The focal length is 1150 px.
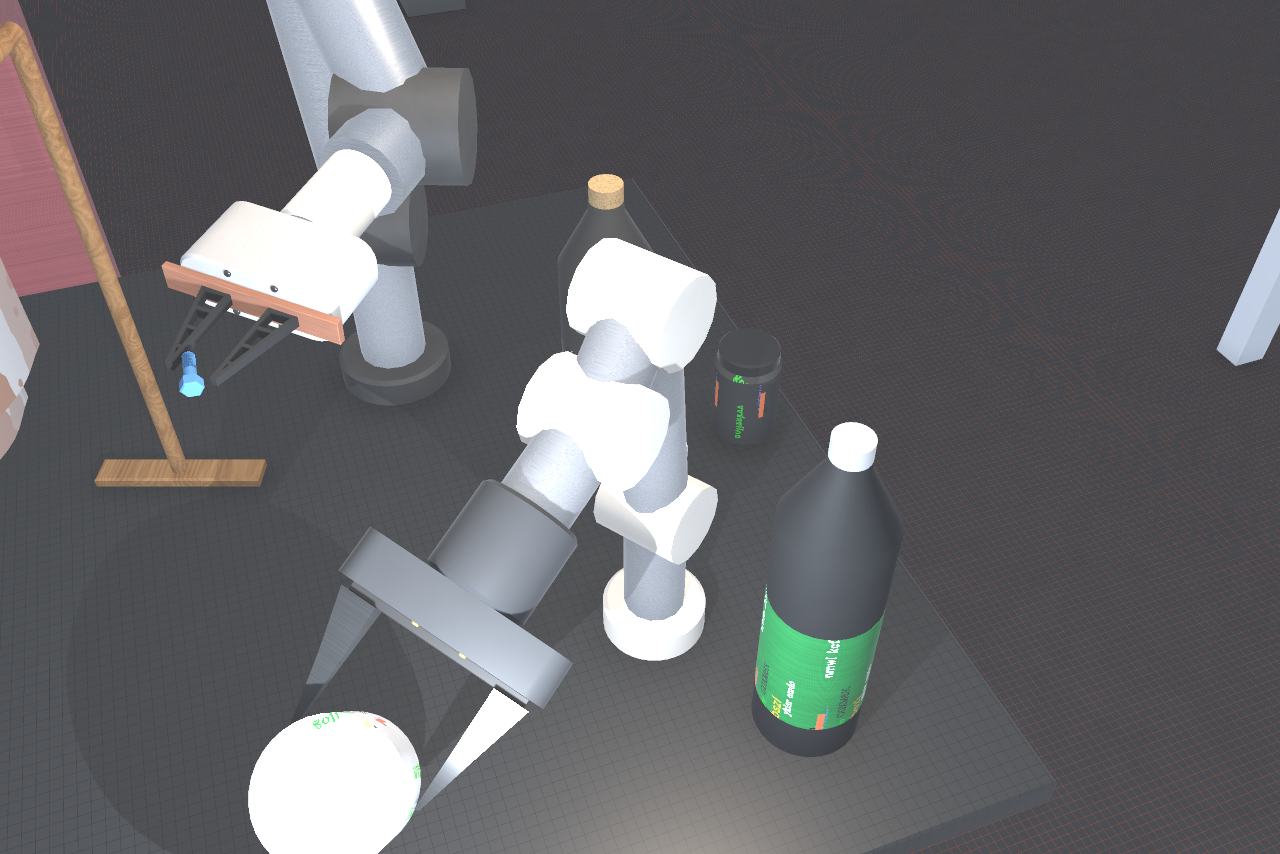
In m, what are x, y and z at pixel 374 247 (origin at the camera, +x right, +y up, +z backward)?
(-0.253, 0.171, -1.094)

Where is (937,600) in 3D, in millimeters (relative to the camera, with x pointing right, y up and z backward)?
(535, -312, -2065)

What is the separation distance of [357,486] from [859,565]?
1.861 feet

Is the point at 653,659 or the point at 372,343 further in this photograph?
the point at 372,343

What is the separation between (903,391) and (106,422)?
170.6cm

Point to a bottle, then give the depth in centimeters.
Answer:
(825, 598), 78.2 centimeters

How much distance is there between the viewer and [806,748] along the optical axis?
35.80 inches

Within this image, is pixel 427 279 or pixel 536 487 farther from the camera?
pixel 427 279

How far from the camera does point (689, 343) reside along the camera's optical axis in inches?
29.57

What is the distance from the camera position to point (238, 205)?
775 millimetres

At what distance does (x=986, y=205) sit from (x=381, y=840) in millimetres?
2735

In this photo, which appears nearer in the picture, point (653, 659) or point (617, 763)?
point (617, 763)

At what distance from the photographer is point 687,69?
3.58 m

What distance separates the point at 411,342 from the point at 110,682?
43.6cm

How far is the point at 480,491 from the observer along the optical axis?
0.71m

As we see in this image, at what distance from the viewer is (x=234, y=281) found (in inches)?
29.28

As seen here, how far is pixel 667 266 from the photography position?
72.9 cm

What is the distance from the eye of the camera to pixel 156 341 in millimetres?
1298
